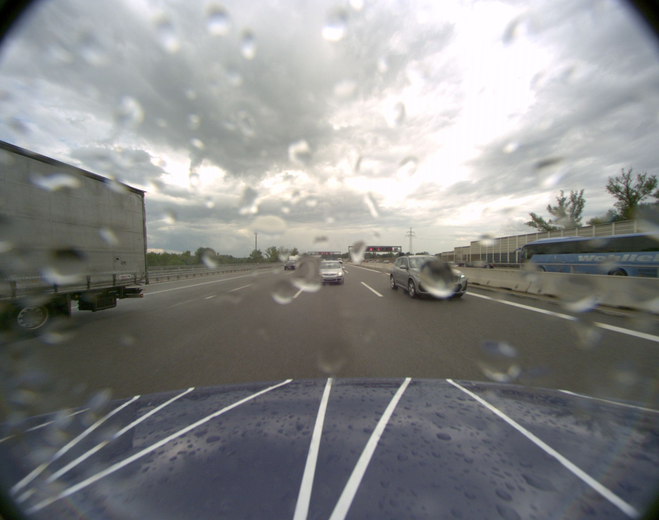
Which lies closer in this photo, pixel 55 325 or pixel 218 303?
pixel 55 325

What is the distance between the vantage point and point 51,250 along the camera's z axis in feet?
17.1

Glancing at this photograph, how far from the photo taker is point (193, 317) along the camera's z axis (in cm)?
705

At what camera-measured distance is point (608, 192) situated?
39987 millimetres

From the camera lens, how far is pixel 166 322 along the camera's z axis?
6.53 m

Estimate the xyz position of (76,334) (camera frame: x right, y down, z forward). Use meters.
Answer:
(-6.23, 1.75, 5.66)

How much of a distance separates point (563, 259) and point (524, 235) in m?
23.9

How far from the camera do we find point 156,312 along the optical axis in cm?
779

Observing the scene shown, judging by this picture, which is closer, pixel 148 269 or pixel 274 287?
pixel 148 269

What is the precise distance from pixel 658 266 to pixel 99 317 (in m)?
29.1

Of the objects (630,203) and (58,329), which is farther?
(630,203)

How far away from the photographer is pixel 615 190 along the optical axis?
1509 inches

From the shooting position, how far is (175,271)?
70.4 feet

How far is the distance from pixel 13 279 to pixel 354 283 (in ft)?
43.8

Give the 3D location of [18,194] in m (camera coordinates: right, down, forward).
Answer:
(-6.36, -1.38, 4.72)

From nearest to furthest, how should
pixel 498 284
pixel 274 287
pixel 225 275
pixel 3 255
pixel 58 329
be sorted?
pixel 3 255 → pixel 58 329 → pixel 498 284 → pixel 274 287 → pixel 225 275

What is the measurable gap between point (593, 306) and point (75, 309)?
13.5 metres

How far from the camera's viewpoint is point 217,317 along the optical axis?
278 inches

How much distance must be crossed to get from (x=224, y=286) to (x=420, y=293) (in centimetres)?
1209

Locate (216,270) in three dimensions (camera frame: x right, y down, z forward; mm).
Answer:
(-14263, 958, 28870)

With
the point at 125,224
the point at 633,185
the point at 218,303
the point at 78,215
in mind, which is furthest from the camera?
the point at 633,185

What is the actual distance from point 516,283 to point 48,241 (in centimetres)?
1438

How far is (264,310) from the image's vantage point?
774 centimetres
